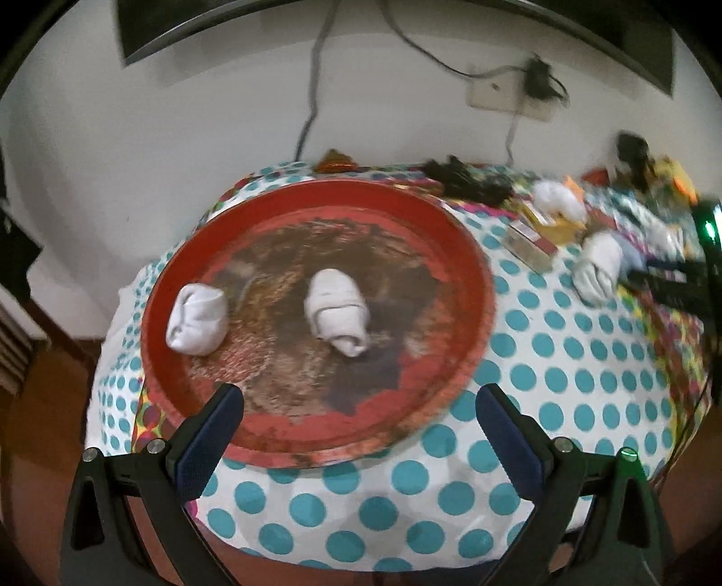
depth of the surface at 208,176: 42.5 cm.
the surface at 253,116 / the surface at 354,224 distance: 27.1 cm.
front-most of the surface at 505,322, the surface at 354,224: The surface at 505,322.
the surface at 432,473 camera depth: 15.4 cm.
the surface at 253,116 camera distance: 35.1 cm.
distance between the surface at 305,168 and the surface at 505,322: 36.3 cm.
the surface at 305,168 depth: 39.8 cm.
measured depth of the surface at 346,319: 19.8 cm.
